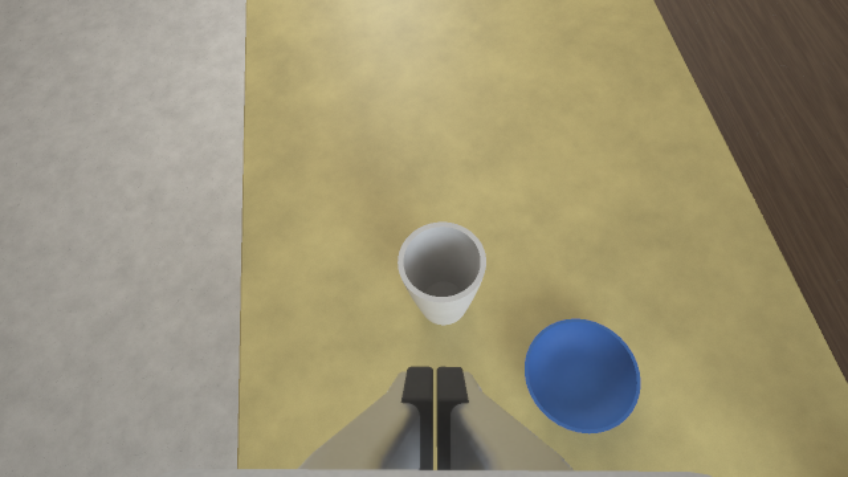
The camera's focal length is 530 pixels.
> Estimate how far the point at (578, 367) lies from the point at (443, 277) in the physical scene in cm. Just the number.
14.5
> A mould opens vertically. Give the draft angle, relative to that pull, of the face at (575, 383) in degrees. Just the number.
90
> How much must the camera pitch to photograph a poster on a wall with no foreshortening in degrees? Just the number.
63
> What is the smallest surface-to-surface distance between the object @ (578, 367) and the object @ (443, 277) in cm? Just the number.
6.2
